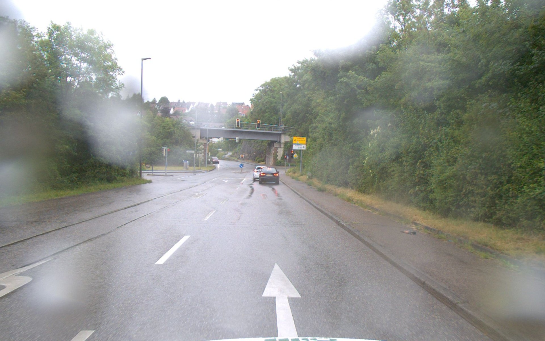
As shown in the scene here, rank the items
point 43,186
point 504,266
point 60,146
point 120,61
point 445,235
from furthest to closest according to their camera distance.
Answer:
point 120,61
point 60,146
point 43,186
point 445,235
point 504,266

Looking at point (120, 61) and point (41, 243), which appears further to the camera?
point (120, 61)

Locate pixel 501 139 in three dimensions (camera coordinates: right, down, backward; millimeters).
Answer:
(5039, -600, -10285)

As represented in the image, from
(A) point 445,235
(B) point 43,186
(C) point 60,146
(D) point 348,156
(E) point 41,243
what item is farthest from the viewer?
(D) point 348,156

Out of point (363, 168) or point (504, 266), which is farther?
point (363, 168)

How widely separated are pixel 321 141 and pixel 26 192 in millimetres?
24506

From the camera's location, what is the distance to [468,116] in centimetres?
1332

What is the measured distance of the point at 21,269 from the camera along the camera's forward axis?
21.7 feet

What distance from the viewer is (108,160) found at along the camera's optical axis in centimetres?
3079

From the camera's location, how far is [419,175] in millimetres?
15776

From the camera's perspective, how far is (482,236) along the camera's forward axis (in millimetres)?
9919

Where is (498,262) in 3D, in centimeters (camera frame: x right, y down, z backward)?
(407, 166, -843)

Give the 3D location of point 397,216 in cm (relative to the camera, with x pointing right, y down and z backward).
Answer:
(404, 155, -1533)

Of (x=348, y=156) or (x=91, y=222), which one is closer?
(x=91, y=222)

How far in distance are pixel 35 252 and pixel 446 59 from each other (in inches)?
482

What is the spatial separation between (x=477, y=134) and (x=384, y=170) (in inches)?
362

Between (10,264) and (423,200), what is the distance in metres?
12.5

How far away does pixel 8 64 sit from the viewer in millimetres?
22121

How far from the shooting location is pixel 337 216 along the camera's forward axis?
13933mm

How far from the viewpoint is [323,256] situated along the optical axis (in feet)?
26.8

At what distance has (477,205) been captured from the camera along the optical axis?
1188 centimetres

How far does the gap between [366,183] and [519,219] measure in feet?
43.9

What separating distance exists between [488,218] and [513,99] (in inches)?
113
